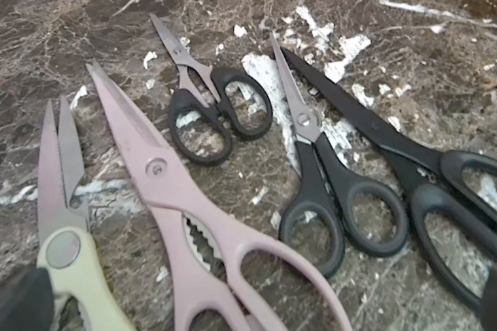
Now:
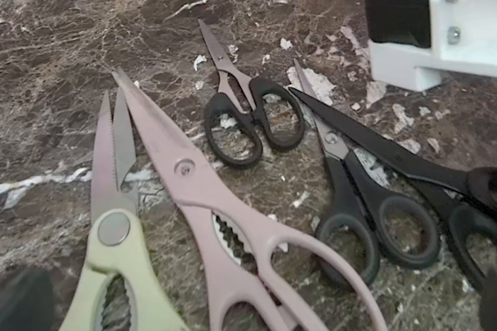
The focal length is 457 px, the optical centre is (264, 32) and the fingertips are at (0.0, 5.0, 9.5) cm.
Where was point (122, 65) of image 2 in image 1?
[68, 70]
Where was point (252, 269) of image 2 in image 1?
[221, 273]
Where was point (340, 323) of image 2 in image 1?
[303, 322]
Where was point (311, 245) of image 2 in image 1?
[269, 245]
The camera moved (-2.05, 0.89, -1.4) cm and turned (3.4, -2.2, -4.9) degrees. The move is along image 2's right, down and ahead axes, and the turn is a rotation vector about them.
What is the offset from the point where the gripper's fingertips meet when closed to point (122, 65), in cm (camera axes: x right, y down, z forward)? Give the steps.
In image 1: (68, 70)
Lens distortion: small
With the camera's turn undone = (68, 70) rotated by (-3.4, 2.2, 4.9) degrees = (84, 81)
Disparity in x = 84 - 122 = -38 px
Pixels from centre = 84 - 264 = -180 px
Depth = (focal length * move right - pixels from centre * move ahead) / disparity = (457 * (-2.05) - (-180) * (-1.4)) / (-38) = (-936.85 - 252) / (-38) = -1188.85 / (-38) = 31.3 cm
Right of the camera: about -9.7 cm
Down from the camera: about 2.1 cm
From the fingertips = (right, down, depth) - fingertips = (-9.7, 2.1, 31.3) - (0.0, 5.0, 9.5) = (-9.7, -2.9, 21.8) cm
Would closing now pinch that exact spot? no
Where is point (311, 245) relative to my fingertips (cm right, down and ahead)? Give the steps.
In image 1: (269, 245)
Lens distortion: small
With the camera's turn undone = (269, 245) rotated by (-3.4, 2.2, 4.9) degrees = (267, 279)
Disparity in x = 267 - 311 = -44 px
Pixels from centre = 267 - 264 = 3 px
Depth = (focal length * move right - pixels from centre * move ahead) / disparity = (457 * (-2.05) - 3 * (-1.4)) / (-44) = (-936.85 - (-4.2)) / (-44) = -932.65 / (-44) = 21.2 cm
Right of the camera: about 2.2 cm
Down from the camera: about 9.3 cm
From the fingertips = (right, down, depth) - fingertips = (2.2, 9.3, 21.2) - (0.0, 5.0, 9.5) = (2.2, 4.3, 11.7) cm
Would closing now pinch that exact spot? no
